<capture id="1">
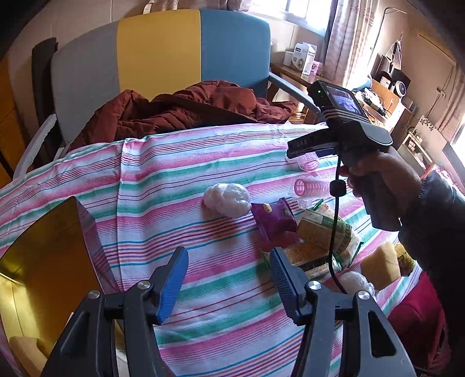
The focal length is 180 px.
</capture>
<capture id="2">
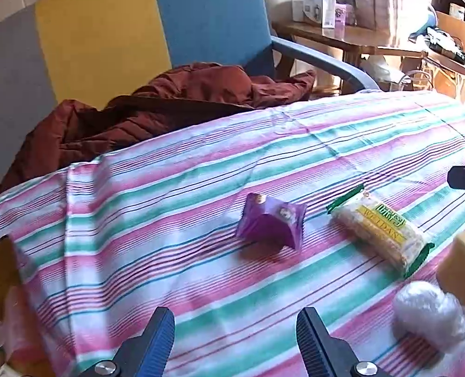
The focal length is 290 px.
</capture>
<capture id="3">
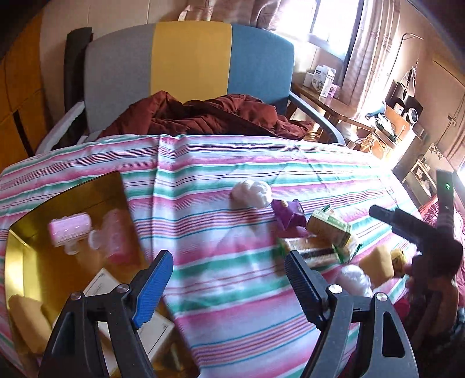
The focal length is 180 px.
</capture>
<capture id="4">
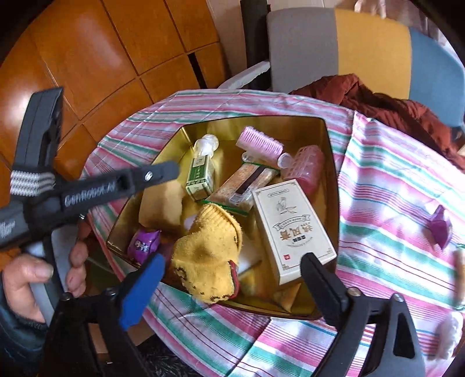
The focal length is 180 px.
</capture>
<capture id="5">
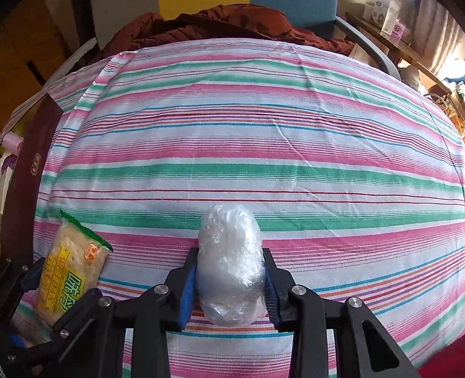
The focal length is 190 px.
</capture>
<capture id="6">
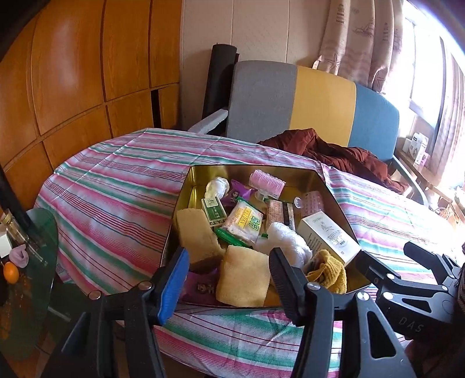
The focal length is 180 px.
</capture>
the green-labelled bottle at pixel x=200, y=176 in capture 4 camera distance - 25 centimeters
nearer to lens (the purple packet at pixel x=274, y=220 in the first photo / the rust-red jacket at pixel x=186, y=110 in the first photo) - the purple packet
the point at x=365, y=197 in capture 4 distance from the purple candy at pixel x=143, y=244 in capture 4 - 31 centimeters
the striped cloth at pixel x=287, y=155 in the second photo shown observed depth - 37 centimeters
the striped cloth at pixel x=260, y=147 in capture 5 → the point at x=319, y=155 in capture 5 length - 6 centimeters
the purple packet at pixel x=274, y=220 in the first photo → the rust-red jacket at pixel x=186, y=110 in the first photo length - 37 centimeters
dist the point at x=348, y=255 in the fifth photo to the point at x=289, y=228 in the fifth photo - 6 centimeters
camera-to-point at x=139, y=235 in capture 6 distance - 28 centimeters
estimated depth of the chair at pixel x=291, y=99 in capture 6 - 85 centimeters
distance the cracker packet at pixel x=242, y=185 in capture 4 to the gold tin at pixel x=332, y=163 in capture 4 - 11 centimeters
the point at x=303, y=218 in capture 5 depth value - 14 centimeters
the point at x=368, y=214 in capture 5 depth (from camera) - 14 centimeters
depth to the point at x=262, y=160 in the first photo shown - 32 centimeters
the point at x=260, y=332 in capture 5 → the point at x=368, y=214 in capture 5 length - 13 centimeters
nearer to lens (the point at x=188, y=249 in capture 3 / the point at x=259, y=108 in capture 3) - the point at x=188, y=249 in capture 3
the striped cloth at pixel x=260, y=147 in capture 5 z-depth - 17 centimeters
